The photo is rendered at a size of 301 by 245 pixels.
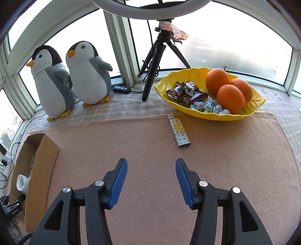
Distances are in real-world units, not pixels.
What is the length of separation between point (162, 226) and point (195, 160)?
0.123 m

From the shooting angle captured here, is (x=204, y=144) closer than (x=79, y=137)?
Yes

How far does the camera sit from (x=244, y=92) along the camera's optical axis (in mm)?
209

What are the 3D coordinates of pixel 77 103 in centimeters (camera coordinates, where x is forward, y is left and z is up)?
(38.1, 28.6, 10.9)

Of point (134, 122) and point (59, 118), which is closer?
point (134, 122)

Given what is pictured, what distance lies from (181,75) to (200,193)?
1.030 ft

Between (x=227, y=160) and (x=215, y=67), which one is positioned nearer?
(x=227, y=160)

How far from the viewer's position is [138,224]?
0.439 ft

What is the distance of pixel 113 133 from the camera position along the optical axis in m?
0.252

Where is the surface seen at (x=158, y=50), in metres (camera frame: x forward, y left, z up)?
(0.230, -0.019, 0.192)

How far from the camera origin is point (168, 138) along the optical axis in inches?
8.85

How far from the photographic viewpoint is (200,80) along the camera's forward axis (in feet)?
1.015

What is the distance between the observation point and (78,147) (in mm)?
241

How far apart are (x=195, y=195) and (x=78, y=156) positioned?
0.252 m

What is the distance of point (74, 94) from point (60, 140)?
186 millimetres

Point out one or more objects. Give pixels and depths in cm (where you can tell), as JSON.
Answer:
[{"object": "box", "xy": [40, 169]}, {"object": "tripod", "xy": [156, 62], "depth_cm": 24.8}, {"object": "patterned lighter", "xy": [179, 131], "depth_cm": 21.9}, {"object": "yellow bowl", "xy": [252, 108]}]

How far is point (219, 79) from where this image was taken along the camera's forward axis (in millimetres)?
240

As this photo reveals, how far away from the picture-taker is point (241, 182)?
0.143 metres
